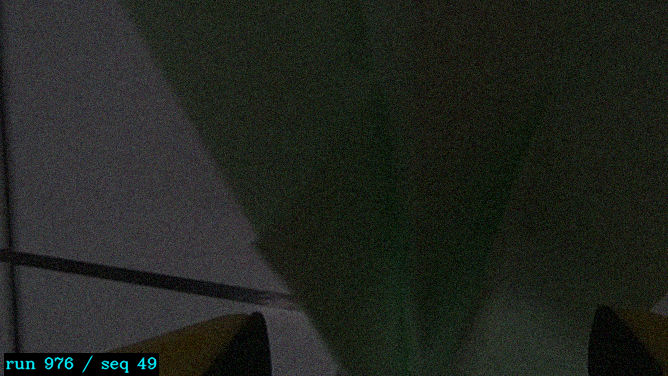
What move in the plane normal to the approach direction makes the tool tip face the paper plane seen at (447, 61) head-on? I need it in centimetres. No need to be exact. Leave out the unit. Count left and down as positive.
(0, -3)

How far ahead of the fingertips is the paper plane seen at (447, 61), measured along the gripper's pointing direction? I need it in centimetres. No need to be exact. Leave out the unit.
4

